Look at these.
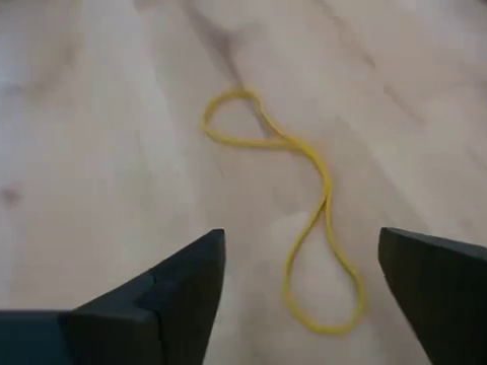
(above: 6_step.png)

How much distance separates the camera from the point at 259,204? 15.5 cm
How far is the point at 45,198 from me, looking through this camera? 17.9 cm
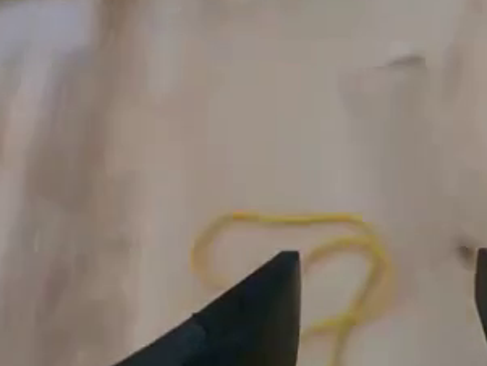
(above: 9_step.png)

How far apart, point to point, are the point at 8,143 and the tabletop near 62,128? 3.2 cm
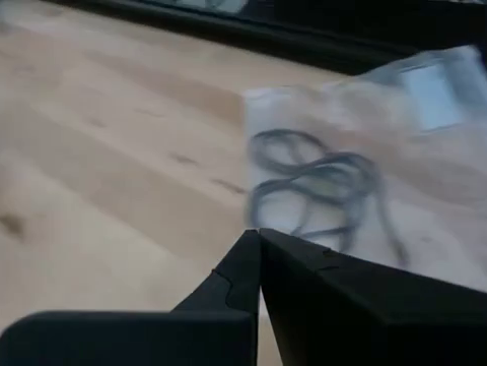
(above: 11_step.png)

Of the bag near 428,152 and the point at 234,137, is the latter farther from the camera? yes
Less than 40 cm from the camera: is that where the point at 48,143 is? yes
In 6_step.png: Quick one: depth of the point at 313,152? 16.6 cm
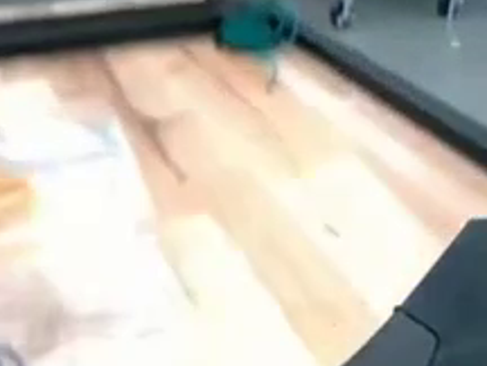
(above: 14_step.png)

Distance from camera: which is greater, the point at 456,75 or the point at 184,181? the point at 456,75
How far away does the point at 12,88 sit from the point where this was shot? 65.3 cm
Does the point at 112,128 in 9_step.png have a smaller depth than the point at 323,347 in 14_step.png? yes
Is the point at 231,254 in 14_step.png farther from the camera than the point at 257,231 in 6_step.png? yes
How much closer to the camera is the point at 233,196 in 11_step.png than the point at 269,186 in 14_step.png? 27.7 cm
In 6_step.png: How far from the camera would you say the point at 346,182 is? 15.4 cm
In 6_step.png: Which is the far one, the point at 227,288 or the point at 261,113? the point at 261,113
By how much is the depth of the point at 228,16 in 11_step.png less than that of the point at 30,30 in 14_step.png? 44.9 cm
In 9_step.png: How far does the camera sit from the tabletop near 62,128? 29.0 cm
